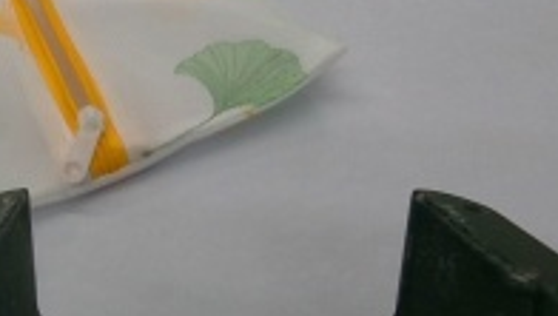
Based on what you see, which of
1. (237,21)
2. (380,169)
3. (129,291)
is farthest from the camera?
(237,21)

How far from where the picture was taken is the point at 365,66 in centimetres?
22.3

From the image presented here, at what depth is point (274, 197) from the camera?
0.18 metres

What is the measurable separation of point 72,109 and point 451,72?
128 millimetres

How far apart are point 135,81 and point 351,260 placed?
0.337 ft

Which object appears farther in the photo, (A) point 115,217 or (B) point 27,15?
(B) point 27,15

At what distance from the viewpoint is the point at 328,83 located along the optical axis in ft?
0.71

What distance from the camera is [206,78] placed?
0.22 metres

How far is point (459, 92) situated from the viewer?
21.3 centimetres

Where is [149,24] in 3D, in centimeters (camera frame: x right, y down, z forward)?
(-5.1, -5.2, 24.3)

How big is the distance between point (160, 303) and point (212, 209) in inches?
1.32

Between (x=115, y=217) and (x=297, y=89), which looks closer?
(x=115, y=217)

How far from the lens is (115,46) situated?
233 mm

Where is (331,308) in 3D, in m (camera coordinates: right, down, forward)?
(0.013, 0.038, 0.155)

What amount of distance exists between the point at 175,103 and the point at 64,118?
0.125ft

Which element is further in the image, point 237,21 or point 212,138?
point 237,21

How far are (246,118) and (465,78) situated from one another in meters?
0.07

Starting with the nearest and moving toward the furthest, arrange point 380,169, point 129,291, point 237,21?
point 129,291, point 380,169, point 237,21

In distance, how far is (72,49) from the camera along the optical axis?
0.762 feet

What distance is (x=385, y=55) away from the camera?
227 millimetres

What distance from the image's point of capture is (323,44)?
0.23m

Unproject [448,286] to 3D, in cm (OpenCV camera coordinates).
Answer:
(2.4, 1.9, 9.2)
